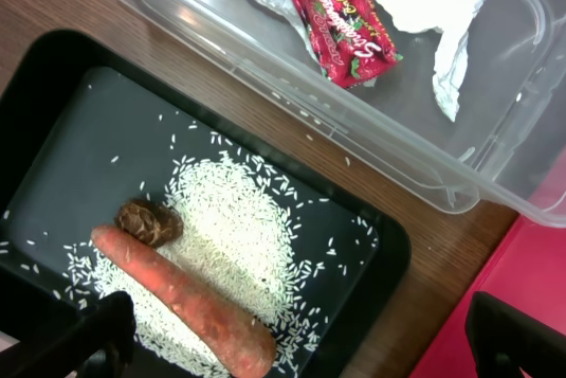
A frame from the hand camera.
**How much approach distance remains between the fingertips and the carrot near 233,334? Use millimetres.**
85 millimetres

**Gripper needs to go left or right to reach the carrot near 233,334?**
left

